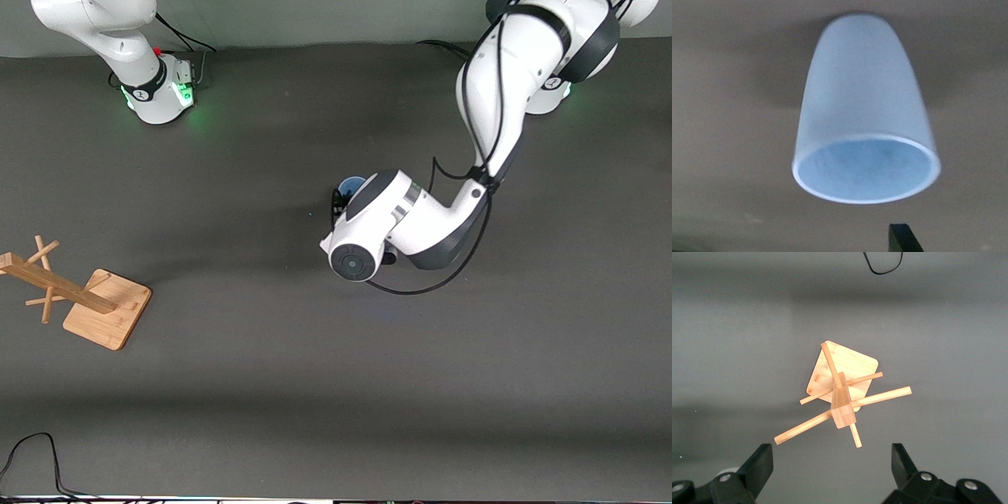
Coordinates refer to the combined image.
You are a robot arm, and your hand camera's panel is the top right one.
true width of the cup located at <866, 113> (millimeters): 68
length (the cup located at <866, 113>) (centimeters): 12
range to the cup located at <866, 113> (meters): 0.18
